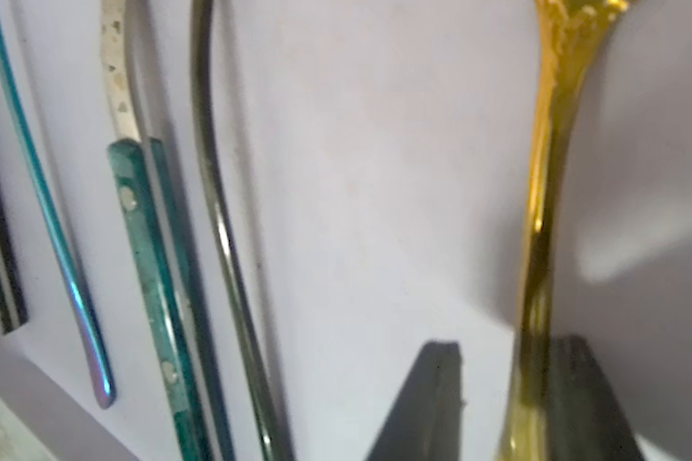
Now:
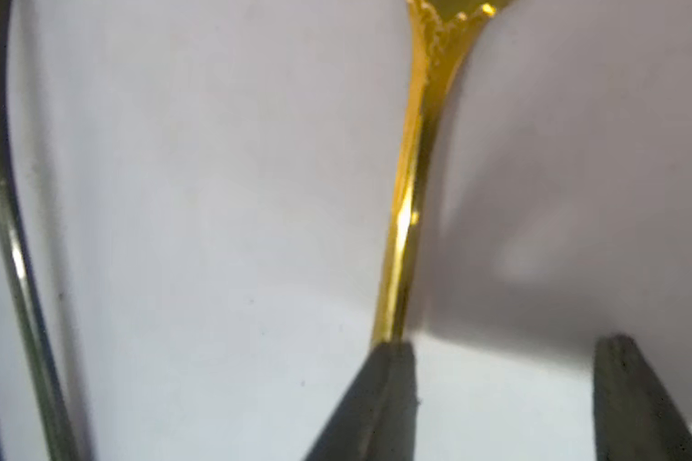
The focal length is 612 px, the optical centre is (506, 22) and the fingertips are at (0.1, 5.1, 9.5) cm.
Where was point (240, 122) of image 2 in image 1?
[389, 117]
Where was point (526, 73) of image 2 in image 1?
[664, 74]
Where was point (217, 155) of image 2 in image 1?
[375, 147]
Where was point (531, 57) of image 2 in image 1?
[671, 54]
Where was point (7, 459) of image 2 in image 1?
[226, 400]
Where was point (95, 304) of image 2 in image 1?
[284, 276]
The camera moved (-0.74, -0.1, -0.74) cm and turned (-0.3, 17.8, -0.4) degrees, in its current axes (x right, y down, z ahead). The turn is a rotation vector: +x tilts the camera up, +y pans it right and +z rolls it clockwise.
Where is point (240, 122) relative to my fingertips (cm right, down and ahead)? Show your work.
In image 1: (389, 117)
Lens distortion: small
Corrected for the turn = (389, 117) rotated by (0.3, -17.8, 0.4) degrees = (171, 123)
Disparity in x = 171 - 240 = -69 px
Pixels from centre = 171 - 506 = -335 px
Depth = (focal length * move right - pixels from centre * move ahead) / disparity = (612 * (-0.74) - (-335) * (-0.74)) / (-69) = (-452.88 - 247.9) / (-69) = -700.78 / (-69) = 10.2 cm
Right of the camera: about -4.4 cm
Down from the camera: about 1.5 cm
From the fingertips = (right, down, depth) - fingertips = (-4.4, 1.5, 10.2) - (0.1, 5.1, 9.5) = (-4.5, -3.6, 0.7) cm
Between the fingers? no
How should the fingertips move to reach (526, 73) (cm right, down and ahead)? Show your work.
In image 1: (664, 74)
Lens distortion: small
Corrected for the turn = (664, 74) rotated by (0.3, -17.8, 0.4) degrees = (470, 70)
Disparity in x = 470 - 526 = -56 px
Pixels from centre = 470 - 506 = -36 px
Depth = (focal length * move right - pixels from centre * move ahead) / disparity = (612 * (-0.74) - (-36) * (-0.74)) / (-56) = (-452.88 - 26.64) / (-56) = -479.52 / (-56) = 8.6 cm
Right of the camera = (x - centre x) * depth / focal length = (526 - 506) * 8.6 / 612 = 0.3 cm
Down from the camera = (y - centre y) * depth / focal length = (73 - 22) * 8.6 / 612 = 0.7 cm
From the fingertips = (right, down, depth) - fingertips = (0.3, 0.7, 8.6) - (0.1, 5.1, 9.5) = (0.2, -4.4, -0.9) cm
Between the fingers? no
